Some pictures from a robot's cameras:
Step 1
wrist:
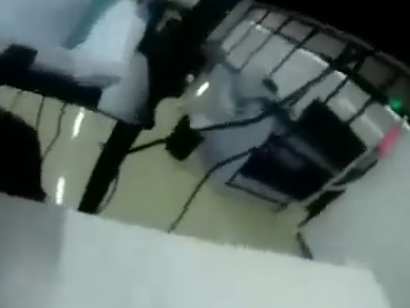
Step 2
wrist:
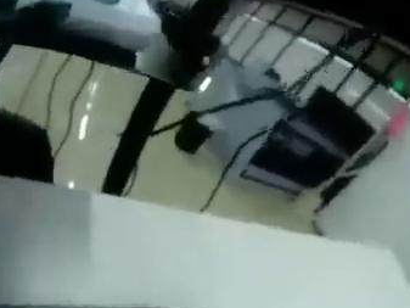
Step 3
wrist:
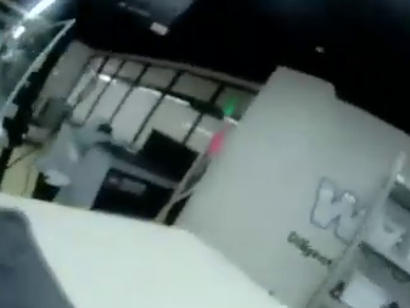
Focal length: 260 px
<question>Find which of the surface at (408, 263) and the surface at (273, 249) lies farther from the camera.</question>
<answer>The more distant is the surface at (273, 249).</answer>
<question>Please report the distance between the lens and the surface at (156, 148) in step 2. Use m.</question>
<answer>Maybe 1.90 m.</answer>
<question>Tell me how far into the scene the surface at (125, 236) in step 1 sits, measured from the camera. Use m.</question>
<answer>0.20 m, roughly.</answer>
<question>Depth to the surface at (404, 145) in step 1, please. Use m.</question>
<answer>Close to 1.93 m.</answer>
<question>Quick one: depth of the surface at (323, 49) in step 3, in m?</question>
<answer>That's 2.28 m.</answer>
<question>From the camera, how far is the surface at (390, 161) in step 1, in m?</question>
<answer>Roughly 2.01 m from the viewpoint.</answer>
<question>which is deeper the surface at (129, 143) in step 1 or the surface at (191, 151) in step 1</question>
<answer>The farther one is the surface at (191, 151) in step 1.</answer>
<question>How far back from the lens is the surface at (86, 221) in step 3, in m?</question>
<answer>It's 0.58 m away.</answer>
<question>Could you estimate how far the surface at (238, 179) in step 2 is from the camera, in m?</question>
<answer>It's roughly 2.02 m from the lens.</answer>
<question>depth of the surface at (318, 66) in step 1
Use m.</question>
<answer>Around 3.87 m.</answer>
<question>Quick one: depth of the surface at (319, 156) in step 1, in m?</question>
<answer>2.06 m from the camera.</answer>
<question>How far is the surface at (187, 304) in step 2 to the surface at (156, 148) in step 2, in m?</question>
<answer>Approximately 1.80 m.</answer>
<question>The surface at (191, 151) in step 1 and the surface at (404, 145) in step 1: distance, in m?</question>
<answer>Somewhere around 1.99 m.</answer>
